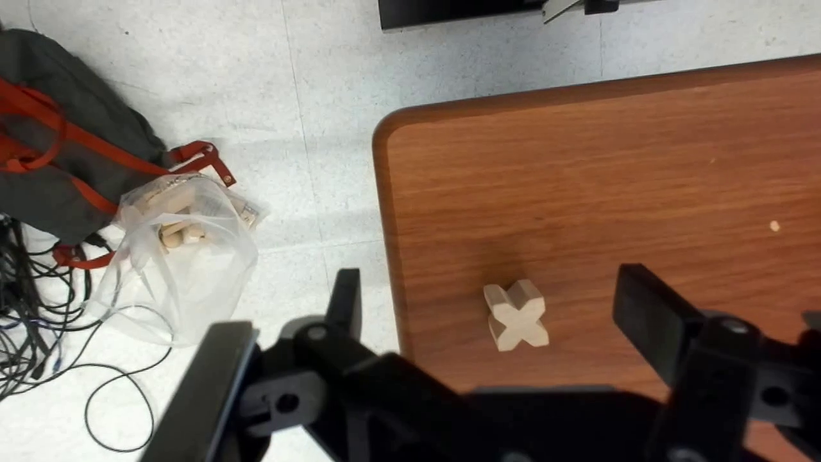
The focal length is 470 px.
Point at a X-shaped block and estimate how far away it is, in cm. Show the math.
Location: (517, 305)
Endpoints: (512, 286), (520, 340)
Span in the image = √((520 - 512)² + (340 - 286)²) = 55 px
Actual span ≈ 2.7 cm
Distance = focal length × actual span / span in the image = 470 × 2.7 / 55 = 23.1 cm
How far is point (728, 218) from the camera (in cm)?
23.2
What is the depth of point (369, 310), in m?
1.054
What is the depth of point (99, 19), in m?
0.894
